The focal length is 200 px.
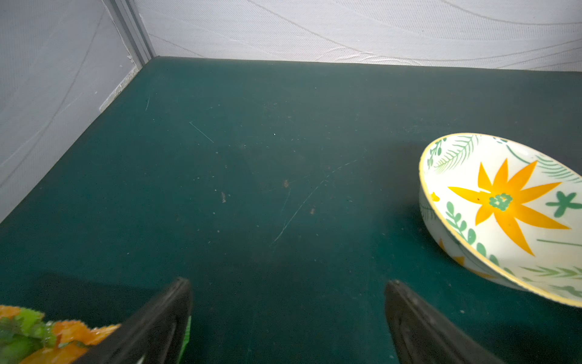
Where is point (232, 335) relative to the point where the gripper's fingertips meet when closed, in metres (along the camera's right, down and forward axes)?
(-0.037, 0.047, 0.038)

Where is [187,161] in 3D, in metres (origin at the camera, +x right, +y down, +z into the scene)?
(-0.110, -0.015, 0.223)

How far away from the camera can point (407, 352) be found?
8.0 cm

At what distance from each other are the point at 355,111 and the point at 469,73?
24.1 cm

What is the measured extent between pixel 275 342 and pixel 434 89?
0.38m

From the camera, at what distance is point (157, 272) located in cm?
15.6

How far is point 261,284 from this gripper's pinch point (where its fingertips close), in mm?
65

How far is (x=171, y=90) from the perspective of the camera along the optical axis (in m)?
0.31

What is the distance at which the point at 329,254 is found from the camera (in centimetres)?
16.5

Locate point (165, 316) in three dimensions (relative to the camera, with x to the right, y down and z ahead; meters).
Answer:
(-0.047, 0.050, 0.078)

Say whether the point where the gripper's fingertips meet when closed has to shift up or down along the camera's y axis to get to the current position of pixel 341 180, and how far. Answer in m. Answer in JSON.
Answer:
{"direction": "up", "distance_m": 0.046}

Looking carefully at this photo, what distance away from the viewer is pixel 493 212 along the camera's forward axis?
0.18 meters

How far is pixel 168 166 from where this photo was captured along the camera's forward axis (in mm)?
219

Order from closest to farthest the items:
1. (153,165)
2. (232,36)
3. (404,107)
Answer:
(153,165), (404,107), (232,36)

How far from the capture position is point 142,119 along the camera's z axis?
266mm

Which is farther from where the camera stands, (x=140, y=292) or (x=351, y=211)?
(x=351, y=211)

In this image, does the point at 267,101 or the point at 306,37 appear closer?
the point at 267,101

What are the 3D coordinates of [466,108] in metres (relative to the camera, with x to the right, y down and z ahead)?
(0.252, -0.090, 0.287)

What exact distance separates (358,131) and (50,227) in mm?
318

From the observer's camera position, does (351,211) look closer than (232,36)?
Yes

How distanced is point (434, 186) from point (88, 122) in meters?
0.45

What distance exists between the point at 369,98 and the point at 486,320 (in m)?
0.26

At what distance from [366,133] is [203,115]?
0.21 meters

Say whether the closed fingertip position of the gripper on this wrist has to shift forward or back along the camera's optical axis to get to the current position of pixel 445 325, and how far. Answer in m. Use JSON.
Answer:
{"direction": "back", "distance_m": 0.030}

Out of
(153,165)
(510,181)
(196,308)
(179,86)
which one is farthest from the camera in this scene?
(179,86)

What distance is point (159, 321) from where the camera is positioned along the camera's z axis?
0.247 feet

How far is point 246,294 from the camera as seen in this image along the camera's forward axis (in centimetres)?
14.7
